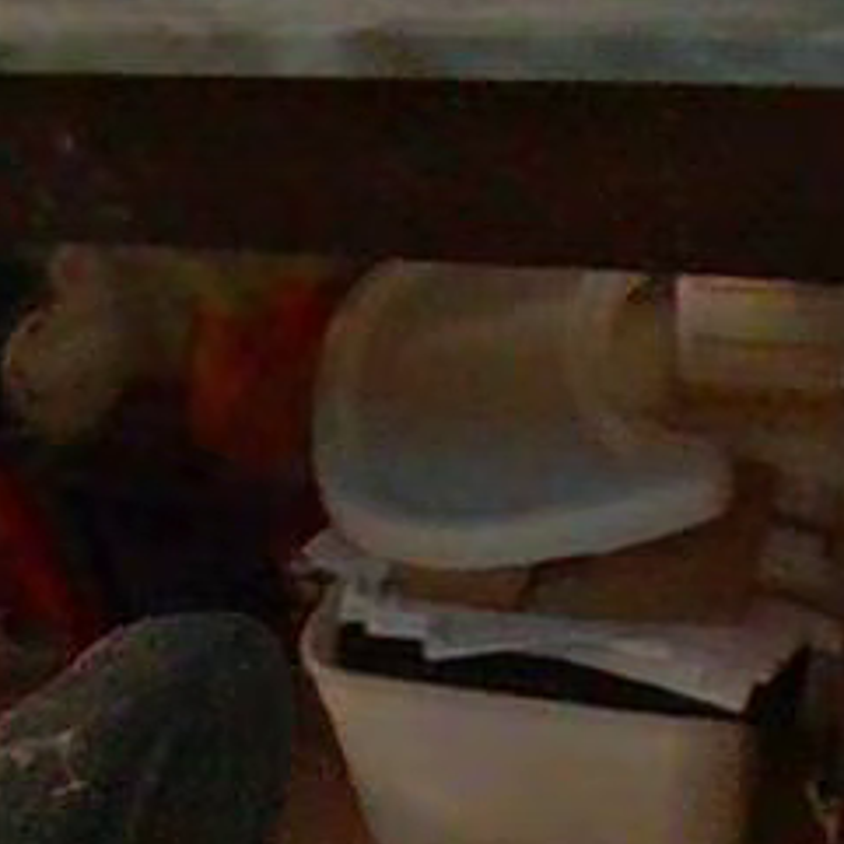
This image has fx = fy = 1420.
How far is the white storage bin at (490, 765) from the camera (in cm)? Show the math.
Real span: about 28.4 cm
Endpoints: (330, 717), (739, 840)
Apparent span = sqrt((739 - 330)^2 + (840 - 717)^2) = 427 px
Distance from the camera = focal length * real span / apparent span = 1420 * 28.4 / 427 = 94.4 cm
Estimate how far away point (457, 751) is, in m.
0.923
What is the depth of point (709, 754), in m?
0.881
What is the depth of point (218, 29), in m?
0.457
